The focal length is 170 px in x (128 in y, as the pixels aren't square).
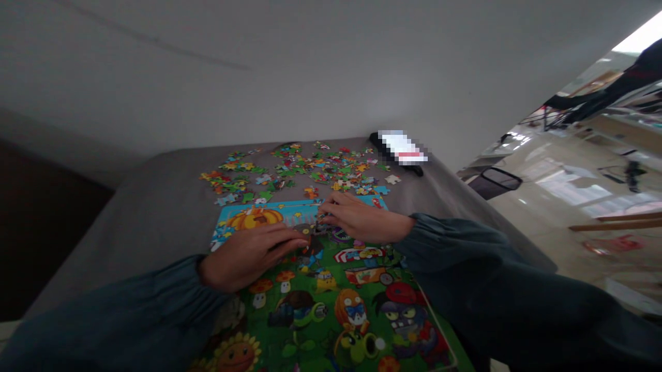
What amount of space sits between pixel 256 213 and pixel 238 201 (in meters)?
0.052

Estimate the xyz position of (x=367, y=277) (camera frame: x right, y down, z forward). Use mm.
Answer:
(44, 169, 230)

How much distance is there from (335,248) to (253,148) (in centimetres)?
37.1

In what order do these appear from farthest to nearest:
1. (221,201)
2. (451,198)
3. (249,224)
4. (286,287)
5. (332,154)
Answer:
1. (332,154)
2. (451,198)
3. (221,201)
4. (249,224)
5. (286,287)

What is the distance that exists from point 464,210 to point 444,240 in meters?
0.211

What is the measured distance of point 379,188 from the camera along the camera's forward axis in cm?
36.0

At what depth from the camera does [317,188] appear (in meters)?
0.348

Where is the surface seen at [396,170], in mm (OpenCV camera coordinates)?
(148, -54, 407)

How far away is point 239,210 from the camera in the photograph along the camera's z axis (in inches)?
11.69

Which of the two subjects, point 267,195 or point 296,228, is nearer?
point 296,228

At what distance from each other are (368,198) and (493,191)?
129.2cm

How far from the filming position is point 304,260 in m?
0.243

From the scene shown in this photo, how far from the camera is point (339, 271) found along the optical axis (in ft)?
0.769

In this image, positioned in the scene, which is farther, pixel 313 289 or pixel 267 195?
pixel 267 195

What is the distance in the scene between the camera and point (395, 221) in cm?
20.7

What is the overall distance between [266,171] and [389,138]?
33.8 cm

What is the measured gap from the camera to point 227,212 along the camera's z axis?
292 millimetres

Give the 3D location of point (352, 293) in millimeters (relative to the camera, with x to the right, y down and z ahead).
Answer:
(22, 184, 216)

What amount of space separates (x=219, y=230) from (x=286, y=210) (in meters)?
0.109

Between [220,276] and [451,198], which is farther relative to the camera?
[451,198]

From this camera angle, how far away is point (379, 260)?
249mm

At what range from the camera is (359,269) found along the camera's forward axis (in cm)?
23.8

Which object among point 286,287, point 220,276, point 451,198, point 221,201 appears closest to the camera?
point 220,276
